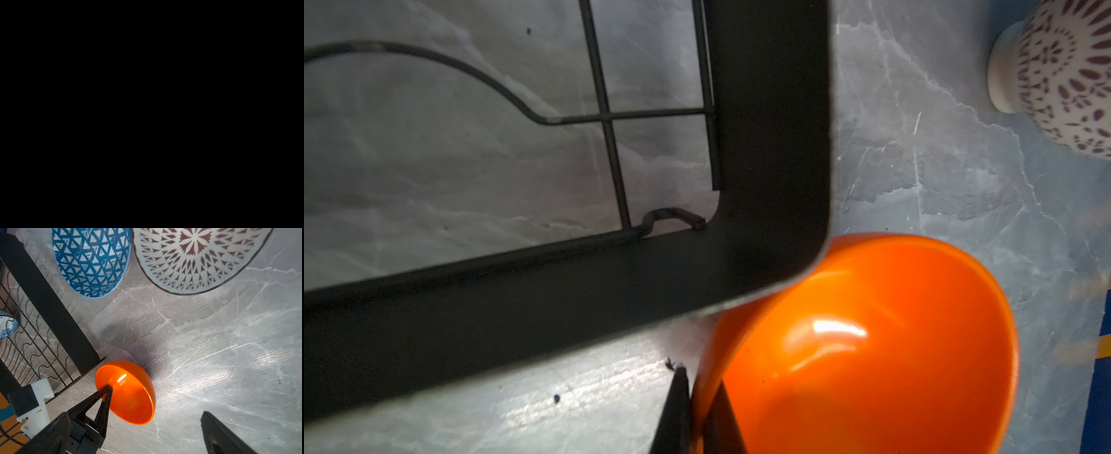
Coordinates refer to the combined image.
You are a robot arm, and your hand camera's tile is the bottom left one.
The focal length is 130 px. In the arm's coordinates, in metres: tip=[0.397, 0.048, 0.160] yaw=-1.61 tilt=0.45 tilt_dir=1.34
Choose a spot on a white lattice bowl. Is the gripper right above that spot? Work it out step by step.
White lattice bowl: pixel (196, 259)
Going straight down, the gripper lands at: (172, 343)
Gap right in the picture ~ 0.020 m
Gap up in the picture ~ 0.109 m
Picture right, in the arm's axes = (cos(yaw), sin(yaw)) = (cos(-1.61), sin(-1.61)) = (-0.039, -0.999)
Picture up, in the arm's axes = (-sin(yaw), cos(yaw)) = (0.999, -0.039)
Move = gap right * picture right + gap up * picture up = 0.020 * (-0.039, -0.999) + 0.109 * (0.999, -0.039) = (0.108, -0.024) m
Goal = tip + move = (0.397, 0.048) + (0.108, -0.024) = (0.505, 0.024) m
Length of the move = sqrt(0.108**2 + (-0.024)**2) = 0.111 m
Lined up (within 0.02 m)? 0.111 >= 0.02, so no
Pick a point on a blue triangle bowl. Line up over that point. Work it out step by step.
Blue triangle bowl: pixel (91, 263)
Going straight down, the gripper lands at: (172, 343)
Gap right in the picture ~ -0.132 m
Gap up in the picture ~ 0.113 m
Picture right, in the arm's axes = (cos(yaw), sin(yaw)) = (cos(-1.61), sin(-1.61)) = (-0.039, -0.999)
Picture up, in the arm's axes = (-sin(yaw), cos(yaw)) = (0.999, -0.039)
Move = gap right * picture right + gap up * picture up = -0.132 * (-0.039, -0.999) + 0.113 * (0.999, -0.039) = (0.118, 0.127) m
Goal = tip + move = (0.397, 0.048) + (0.118, 0.127) = (0.515, 0.175) m
Length of the move = sqrt(0.118**2 + 0.127**2) = 0.173 m
Already lined up (within 0.02 m)? 0.173 >= 0.02, so no
